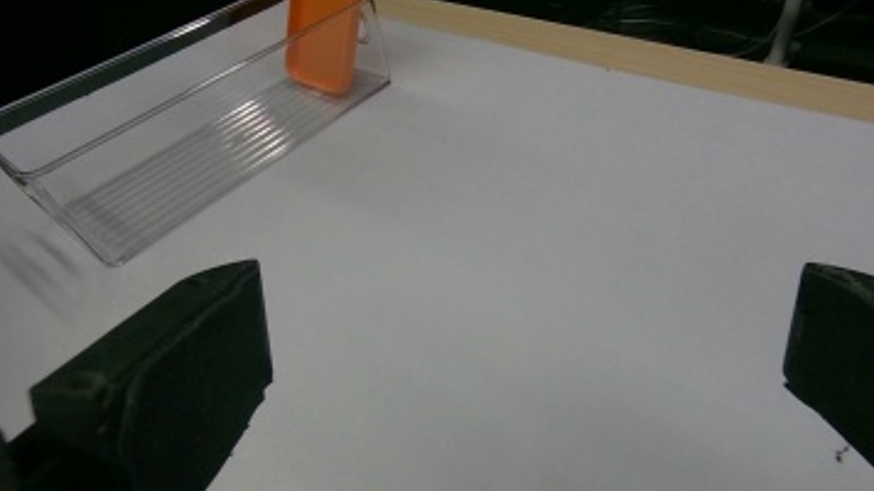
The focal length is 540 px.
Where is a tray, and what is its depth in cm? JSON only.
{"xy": [150, 150], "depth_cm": 40.7}
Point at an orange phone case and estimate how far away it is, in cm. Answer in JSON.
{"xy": [315, 67], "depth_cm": 41.8}
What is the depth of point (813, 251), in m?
0.272
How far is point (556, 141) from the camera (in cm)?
36.3
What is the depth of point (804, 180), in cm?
30.8
